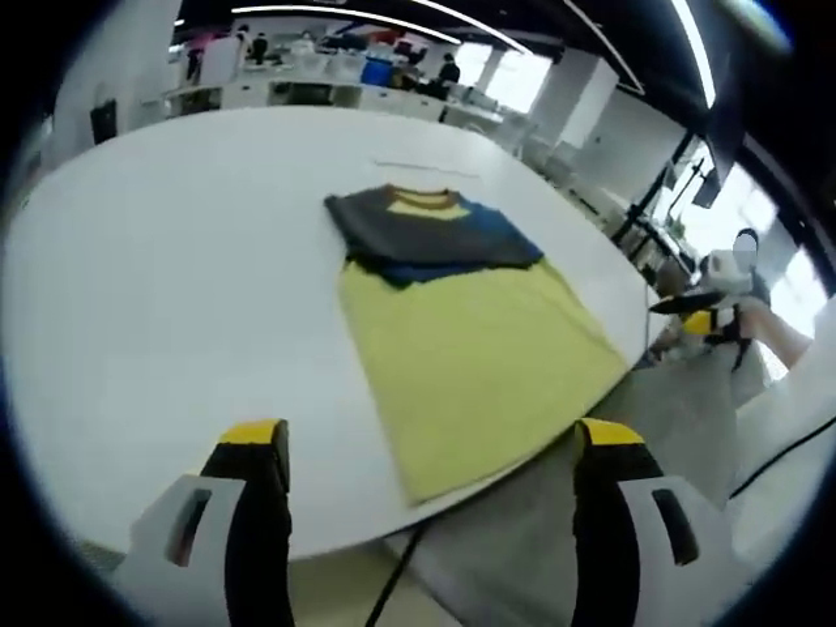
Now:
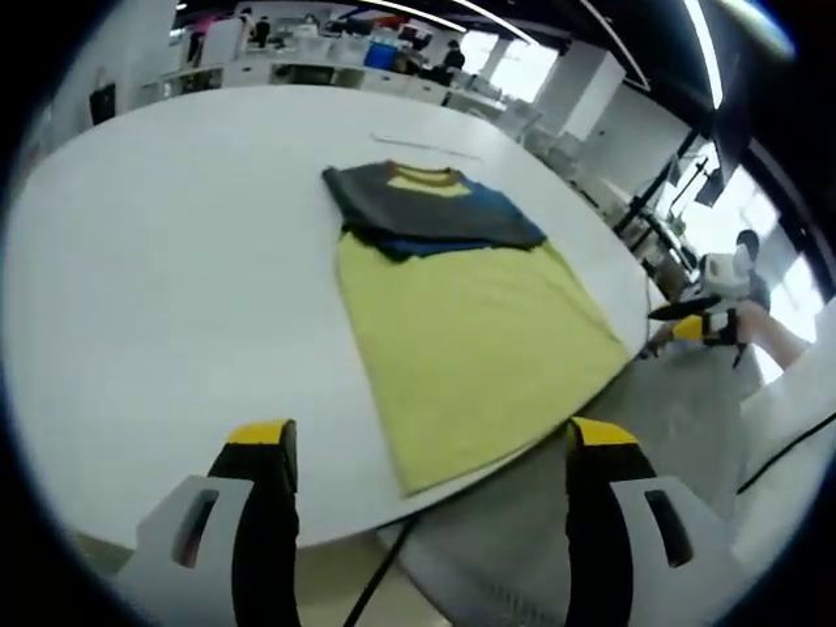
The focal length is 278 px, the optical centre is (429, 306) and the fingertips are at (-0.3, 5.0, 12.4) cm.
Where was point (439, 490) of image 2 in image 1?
[444, 499]
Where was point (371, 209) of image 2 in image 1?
[373, 237]
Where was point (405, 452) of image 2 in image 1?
[410, 465]
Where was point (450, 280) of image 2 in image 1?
[450, 302]
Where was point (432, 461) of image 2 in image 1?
[437, 473]
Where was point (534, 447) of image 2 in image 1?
[536, 456]
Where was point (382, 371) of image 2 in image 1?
[386, 390]
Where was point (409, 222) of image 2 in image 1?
[410, 248]
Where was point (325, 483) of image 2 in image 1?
[333, 495]
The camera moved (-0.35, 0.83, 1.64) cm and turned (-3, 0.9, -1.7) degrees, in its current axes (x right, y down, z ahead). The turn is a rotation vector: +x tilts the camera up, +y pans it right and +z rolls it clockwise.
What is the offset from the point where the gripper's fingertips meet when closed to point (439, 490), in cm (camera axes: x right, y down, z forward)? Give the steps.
In image 1: (444, 499)
Lens distortion: too large to triangulate
Estimated depth ~ 16.1 cm
Right of the camera ~ 0.7 cm
Down from the camera ~ 12.7 cm
Offset = (right, down, depth) - fingertips = (0.7, 12.7, 16.1) - (-0.3, 5.0, 12.4) = (1.0, 7.7, 3.7) cm
Between the fingers? no
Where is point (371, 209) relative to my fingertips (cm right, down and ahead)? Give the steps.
In image 1: (373, 237)
Lens distortion: too large to triangulate
Estimated depth ~ 29.5 cm
Right of the camera ~ -6.5 cm
Down from the camera ~ -10.9 cm
Offset = (right, down, depth) - fingertips = (-6.5, -10.9, 29.5) - (-0.3, 5.0, 12.4) = (-6.2, -15.9, 17.1) cm
Between the fingers? no
